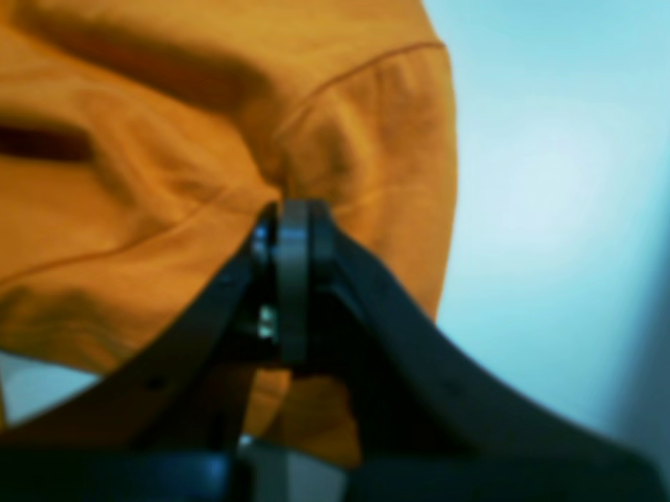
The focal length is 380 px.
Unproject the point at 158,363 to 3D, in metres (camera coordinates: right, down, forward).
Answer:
(-0.029, 0.019, 0.061)

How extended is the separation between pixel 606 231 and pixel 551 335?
3.8 cm

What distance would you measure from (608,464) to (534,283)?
9.2 cm

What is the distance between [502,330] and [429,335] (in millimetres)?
67

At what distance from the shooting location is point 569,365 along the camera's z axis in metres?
0.125

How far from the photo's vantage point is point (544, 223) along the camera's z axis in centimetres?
12.9

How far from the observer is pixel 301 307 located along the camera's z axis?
0.303 ft

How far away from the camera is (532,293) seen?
0.127 metres

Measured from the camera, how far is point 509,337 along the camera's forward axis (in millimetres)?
125

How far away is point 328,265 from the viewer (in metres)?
0.088

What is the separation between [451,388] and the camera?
0.059m

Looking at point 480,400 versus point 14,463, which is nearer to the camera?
point 14,463

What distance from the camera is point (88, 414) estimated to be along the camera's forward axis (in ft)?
0.162

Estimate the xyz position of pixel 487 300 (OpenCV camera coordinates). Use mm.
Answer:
(48, 16, 126)

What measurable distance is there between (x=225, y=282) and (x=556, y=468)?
0.064 metres

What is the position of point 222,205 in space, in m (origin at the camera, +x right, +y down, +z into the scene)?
(-0.037, -0.015, 0.122)

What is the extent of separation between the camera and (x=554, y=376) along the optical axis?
0.409ft
